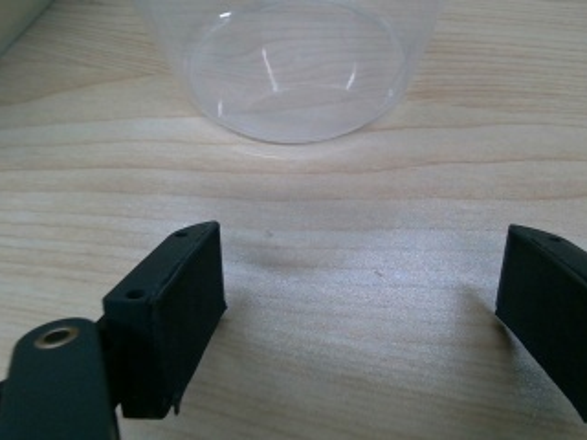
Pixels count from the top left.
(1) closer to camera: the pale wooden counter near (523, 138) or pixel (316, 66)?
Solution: the pale wooden counter near (523, 138)
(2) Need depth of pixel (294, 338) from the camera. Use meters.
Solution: 0.104 m
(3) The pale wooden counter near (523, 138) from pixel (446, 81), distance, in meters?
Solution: 0.036 m
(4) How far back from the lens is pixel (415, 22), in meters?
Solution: 0.165 m
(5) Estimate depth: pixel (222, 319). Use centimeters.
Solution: 10.8 cm
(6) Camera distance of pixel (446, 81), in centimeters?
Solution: 14.7 cm
